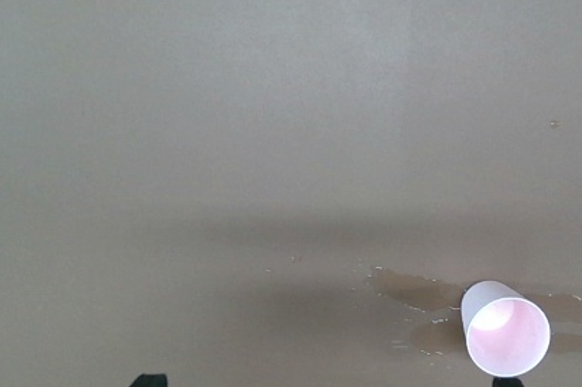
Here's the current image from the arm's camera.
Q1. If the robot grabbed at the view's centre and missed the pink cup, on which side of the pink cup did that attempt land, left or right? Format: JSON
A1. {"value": "left"}

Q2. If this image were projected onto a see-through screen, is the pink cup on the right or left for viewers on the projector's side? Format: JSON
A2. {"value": "right"}

